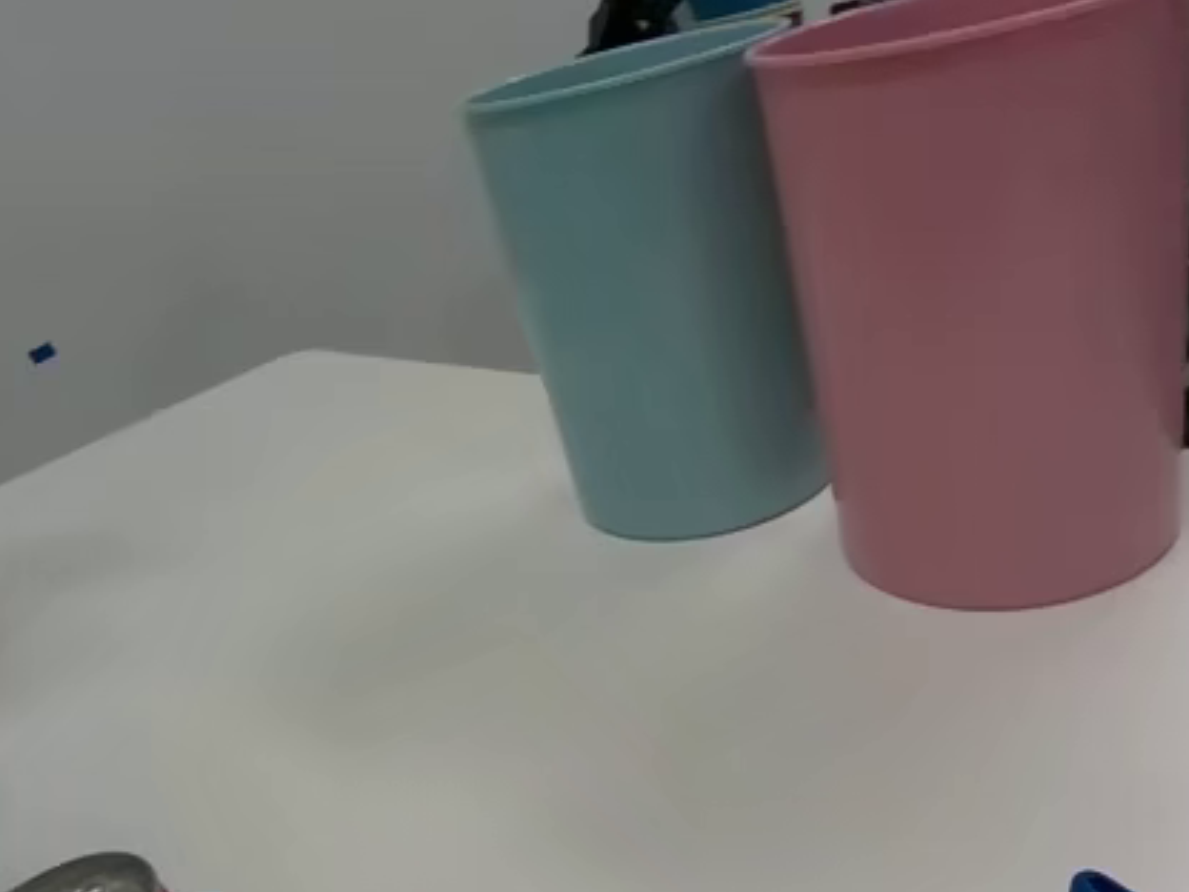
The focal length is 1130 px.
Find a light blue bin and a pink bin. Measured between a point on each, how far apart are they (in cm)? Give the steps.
Light blue bin: pixel (641, 233), depth ≈ 49.5 cm
Pink bin: pixel (990, 244), depth ≈ 38.2 cm
Offset in the image plane ≈ 12.6 cm
Depth offset = 49.5 - 38.2 = 11.3 cm
Straight-line distance = √(offset in the image plane² + depth offset²) = √(12.6² + 11.3²) = 16.9 cm
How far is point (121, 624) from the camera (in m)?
0.644
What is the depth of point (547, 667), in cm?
50.5
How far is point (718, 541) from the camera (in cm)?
56.9
